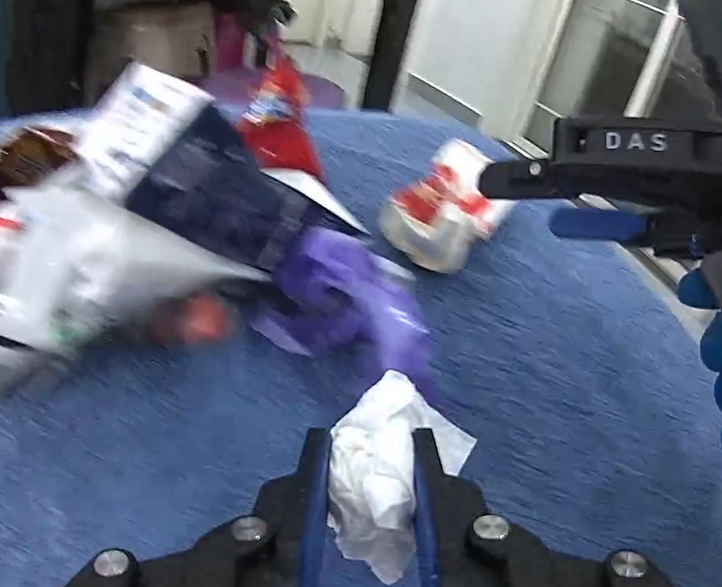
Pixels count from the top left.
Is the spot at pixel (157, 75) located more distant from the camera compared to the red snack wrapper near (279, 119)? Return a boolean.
false
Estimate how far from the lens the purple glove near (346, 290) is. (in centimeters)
16.6 centimeters
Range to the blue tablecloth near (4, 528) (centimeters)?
9.7 centimeters
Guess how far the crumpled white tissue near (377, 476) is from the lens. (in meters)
0.097 meters
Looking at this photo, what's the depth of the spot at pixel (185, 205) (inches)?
5.1 inches
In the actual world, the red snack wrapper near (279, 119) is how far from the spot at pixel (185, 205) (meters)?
0.149 meters
